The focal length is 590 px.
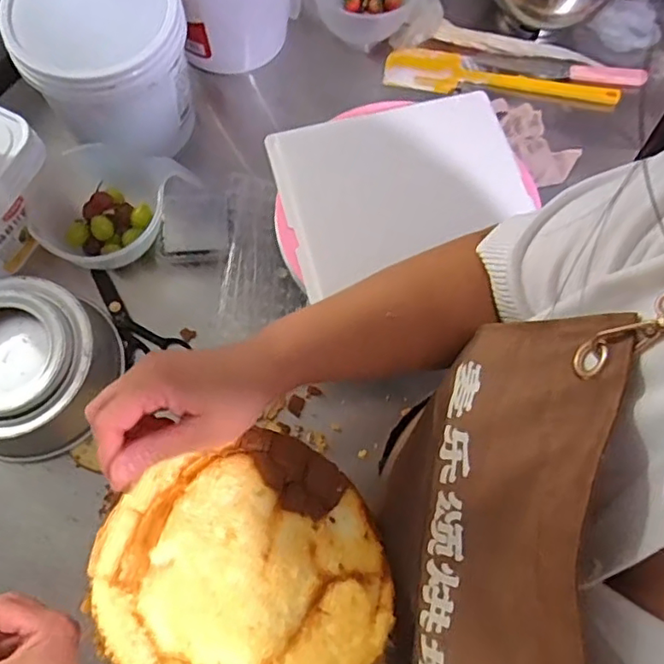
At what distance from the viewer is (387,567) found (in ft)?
1.355

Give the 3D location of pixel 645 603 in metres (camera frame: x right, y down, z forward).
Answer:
(0.144, 0.125, 0.281)

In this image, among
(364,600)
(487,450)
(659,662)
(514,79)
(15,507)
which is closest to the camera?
(659,662)

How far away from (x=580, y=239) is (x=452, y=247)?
0.115 metres

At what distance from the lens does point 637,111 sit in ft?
3.035

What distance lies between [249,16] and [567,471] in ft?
2.343

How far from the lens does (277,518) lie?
16.22 inches

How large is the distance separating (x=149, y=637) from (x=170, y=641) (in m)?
0.013

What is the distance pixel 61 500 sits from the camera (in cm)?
66.4

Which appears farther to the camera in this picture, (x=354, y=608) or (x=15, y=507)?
(x=15, y=507)

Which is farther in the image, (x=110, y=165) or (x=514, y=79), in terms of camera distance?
(x=514, y=79)

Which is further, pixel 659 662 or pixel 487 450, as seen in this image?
pixel 487 450

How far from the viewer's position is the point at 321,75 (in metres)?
0.902

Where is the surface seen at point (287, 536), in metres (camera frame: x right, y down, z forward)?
(-0.031, 0.140, 0.408)

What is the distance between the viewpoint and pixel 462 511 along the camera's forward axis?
0.363 m

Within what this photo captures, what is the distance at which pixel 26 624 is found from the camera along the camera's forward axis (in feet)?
1.304

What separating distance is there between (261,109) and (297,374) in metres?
0.637

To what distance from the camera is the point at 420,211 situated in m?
0.648

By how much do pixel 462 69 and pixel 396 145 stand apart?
12.01 inches

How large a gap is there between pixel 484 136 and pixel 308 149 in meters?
0.209

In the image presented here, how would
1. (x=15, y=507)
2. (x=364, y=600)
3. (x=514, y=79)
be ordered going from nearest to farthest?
(x=364, y=600) < (x=15, y=507) < (x=514, y=79)

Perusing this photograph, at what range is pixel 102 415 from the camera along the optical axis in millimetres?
374

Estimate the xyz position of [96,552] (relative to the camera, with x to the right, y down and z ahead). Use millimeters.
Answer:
(-141, 132, 350)
